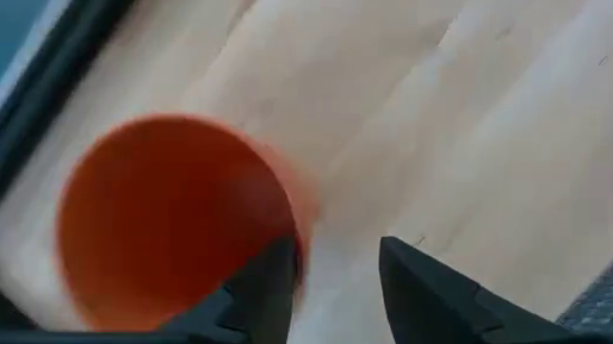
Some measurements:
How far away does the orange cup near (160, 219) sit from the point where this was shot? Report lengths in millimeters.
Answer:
146 millimeters.
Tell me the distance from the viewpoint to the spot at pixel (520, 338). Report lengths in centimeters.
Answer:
5.5 centimeters.
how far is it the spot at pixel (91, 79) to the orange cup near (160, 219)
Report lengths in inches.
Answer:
4.8 inches.
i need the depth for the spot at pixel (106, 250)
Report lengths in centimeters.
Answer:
11.7 centimeters.
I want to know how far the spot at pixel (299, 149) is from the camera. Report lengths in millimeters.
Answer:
203 millimeters.
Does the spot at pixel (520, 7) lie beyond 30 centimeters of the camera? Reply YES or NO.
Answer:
NO.
